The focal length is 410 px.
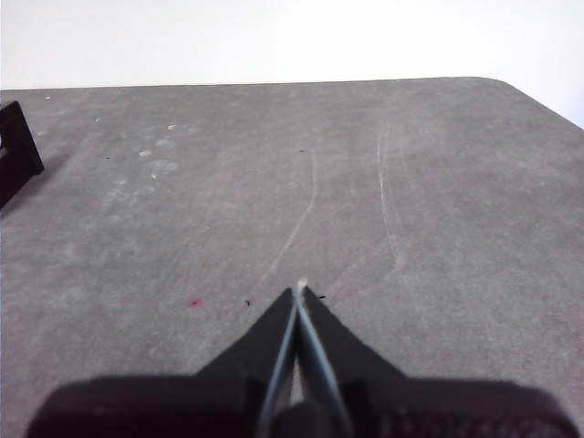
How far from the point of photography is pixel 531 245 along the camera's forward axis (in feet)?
1.124

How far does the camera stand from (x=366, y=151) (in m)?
0.493

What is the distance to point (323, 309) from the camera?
4.31 inches

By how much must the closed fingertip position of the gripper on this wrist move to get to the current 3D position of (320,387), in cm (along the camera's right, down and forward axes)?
(0.5, 1.1, -4.5)

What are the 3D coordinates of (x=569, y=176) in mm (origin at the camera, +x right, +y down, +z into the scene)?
(285, -44, 436)

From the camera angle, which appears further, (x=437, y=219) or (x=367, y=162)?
(x=367, y=162)

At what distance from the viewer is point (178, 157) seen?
48.1 centimetres

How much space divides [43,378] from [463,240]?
316mm

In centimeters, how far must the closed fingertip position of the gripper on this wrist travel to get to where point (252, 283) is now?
17.9

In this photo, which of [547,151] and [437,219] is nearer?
[437,219]

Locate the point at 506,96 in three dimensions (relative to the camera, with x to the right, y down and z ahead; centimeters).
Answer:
(32.9, -19.3, 65.5)

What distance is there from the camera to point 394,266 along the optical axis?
322mm

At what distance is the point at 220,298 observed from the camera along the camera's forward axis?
0.295 meters

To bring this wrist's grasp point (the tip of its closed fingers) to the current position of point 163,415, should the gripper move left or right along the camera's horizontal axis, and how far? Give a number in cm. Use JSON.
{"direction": "left", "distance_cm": 1.7}

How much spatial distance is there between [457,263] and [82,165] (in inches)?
15.94

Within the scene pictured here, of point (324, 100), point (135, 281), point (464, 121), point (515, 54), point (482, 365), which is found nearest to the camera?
point (482, 365)

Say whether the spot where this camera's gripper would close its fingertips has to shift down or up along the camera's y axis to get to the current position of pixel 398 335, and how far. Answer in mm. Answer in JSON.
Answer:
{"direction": "down", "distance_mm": 50}

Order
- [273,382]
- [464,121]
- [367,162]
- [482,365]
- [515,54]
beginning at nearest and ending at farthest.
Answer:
[273,382] < [482,365] < [367,162] < [464,121] < [515,54]

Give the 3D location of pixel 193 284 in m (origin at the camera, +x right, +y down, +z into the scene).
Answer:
(-0.079, 0.050, 0.307)

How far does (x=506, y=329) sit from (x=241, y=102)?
0.505 metres

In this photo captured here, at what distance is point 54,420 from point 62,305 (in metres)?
0.276

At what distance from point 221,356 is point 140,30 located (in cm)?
70.5

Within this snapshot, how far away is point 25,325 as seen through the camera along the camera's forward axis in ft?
0.902

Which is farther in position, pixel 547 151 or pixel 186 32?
pixel 186 32

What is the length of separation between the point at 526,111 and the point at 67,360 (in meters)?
0.630

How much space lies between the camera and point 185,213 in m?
0.385

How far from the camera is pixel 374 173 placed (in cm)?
44.7
